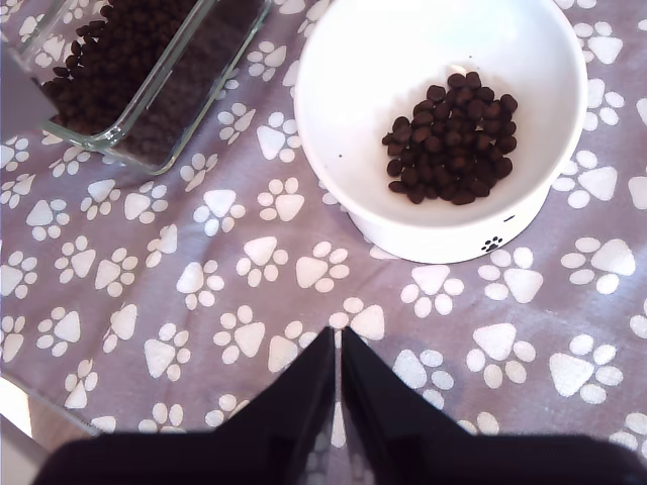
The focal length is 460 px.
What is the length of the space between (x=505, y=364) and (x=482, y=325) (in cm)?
2.2

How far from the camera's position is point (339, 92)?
0.232m

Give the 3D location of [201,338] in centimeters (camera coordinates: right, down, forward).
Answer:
(-7.8, 5.7, 27.8)

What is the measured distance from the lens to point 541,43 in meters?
0.215

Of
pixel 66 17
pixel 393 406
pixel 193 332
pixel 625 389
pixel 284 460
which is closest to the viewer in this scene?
pixel 284 460

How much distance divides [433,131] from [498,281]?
87mm

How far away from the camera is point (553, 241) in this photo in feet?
0.803

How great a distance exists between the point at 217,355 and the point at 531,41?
0.235 metres

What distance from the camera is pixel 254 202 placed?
301 mm

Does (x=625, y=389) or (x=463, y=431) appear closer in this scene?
(x=463, y=431)

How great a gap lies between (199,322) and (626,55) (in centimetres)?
30.0

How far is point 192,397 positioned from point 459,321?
158 millimetres

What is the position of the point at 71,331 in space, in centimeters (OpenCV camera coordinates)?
(-17.0, 5.7, 30.3)

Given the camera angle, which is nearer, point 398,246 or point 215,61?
point 398,246

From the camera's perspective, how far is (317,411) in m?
0.092

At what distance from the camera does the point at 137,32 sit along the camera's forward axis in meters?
0.332

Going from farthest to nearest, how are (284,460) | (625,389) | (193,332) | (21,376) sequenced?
(21,376) > (193,332) > (625,389) > (284,460)

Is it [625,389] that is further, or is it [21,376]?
[21,376]

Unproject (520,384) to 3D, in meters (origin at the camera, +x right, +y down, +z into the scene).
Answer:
(0.094, 0.069, 0.227)

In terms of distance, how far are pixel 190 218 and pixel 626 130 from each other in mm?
264

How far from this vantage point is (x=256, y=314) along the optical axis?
275 millimetres

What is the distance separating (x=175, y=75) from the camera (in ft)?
0.956

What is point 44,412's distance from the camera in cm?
28.7
